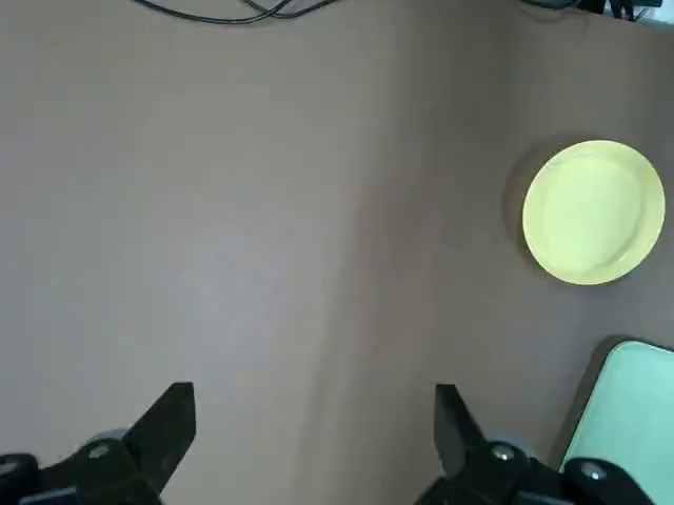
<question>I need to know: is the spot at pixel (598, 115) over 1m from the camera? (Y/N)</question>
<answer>N</answer>
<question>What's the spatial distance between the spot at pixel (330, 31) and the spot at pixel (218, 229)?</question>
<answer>0.288m</answer>
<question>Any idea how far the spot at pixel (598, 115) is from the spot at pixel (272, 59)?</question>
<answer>0.426m</answer>
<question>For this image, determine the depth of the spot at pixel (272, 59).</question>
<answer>0.508m</answer>
